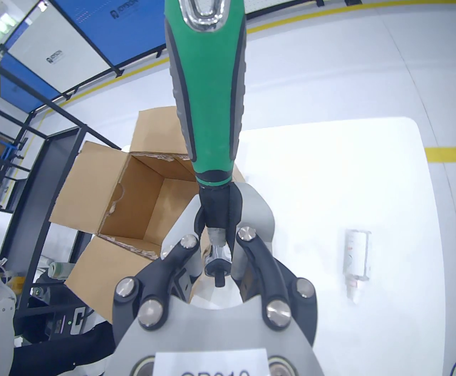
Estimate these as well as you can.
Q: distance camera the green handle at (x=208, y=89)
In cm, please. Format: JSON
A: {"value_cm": 6.0}
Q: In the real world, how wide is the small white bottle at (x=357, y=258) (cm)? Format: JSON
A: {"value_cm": 4.9}
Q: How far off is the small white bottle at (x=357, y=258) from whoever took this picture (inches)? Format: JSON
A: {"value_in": 12.5}
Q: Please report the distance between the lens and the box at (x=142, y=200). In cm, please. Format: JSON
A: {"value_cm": 50.9}
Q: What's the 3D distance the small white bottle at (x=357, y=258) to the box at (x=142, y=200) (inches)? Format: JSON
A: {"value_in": 21.3}
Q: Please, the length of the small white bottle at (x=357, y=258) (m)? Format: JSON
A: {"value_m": 0.140}
